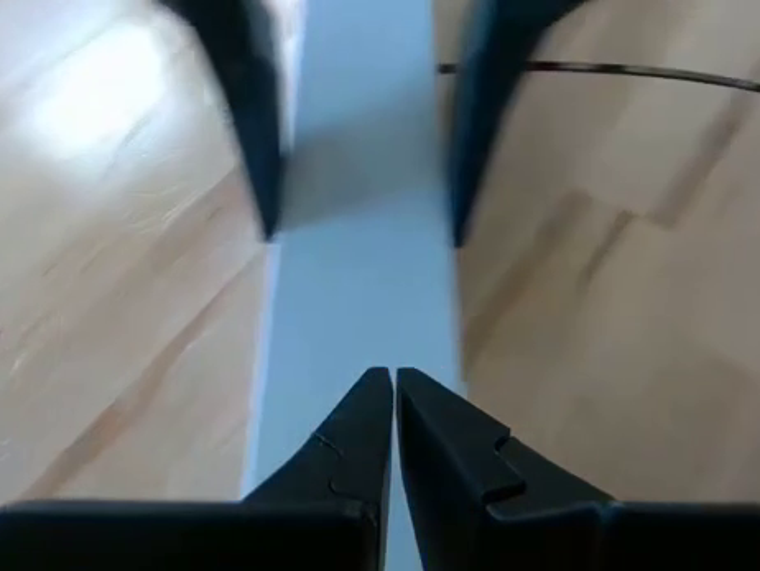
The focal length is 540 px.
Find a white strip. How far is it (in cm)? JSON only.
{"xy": [359, 313], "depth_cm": 14.2}
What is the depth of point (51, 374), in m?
0.208
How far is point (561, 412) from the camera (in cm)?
17.9
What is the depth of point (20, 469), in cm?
19.0
